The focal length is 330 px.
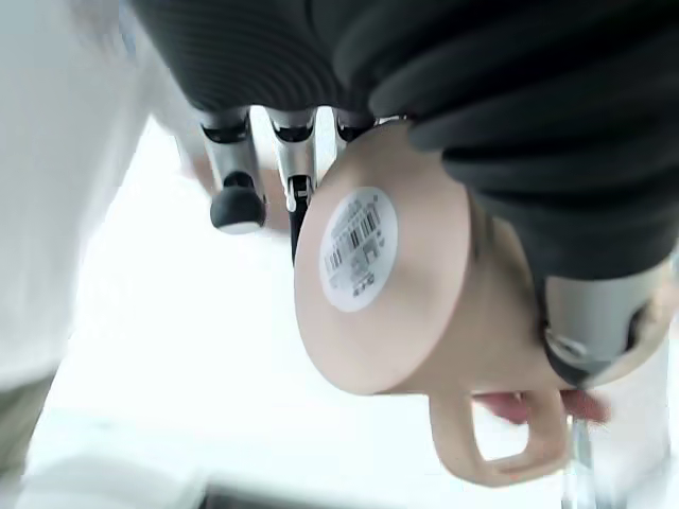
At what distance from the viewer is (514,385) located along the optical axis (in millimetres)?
101

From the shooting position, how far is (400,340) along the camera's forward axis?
0.09 meters

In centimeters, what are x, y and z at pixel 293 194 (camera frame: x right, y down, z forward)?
(-2.6, -3.9, 15.9)

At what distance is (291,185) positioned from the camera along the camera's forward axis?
0.16m

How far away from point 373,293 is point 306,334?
0.122 ft

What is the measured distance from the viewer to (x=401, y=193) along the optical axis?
0.09 meters

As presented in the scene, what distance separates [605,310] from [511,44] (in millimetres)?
58

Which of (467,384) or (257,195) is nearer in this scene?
(467,384)

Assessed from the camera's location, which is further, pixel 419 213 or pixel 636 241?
pixel 419 213

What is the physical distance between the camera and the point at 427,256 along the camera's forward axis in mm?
83

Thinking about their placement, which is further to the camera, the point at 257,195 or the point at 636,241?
the point at 257,195

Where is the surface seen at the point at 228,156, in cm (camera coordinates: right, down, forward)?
(-4.5, -4.5, 12.5)

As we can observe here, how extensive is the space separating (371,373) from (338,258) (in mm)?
39

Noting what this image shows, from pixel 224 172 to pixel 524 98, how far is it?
0.12 metres

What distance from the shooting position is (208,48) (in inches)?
2.62

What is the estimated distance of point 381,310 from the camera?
94mm

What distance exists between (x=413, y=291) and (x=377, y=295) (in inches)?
0.54

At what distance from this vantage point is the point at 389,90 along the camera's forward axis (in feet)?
0.19

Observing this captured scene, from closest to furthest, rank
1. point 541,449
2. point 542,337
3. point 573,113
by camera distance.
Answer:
point 573,113, point 542,337, point 541,449

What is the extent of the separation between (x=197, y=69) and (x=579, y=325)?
0.10m

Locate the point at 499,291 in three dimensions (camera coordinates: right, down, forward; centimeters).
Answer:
(3.7, 0.4, 8.0)

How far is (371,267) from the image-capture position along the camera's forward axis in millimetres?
99

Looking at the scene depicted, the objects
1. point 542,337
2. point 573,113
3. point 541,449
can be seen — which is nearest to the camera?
point 573,113
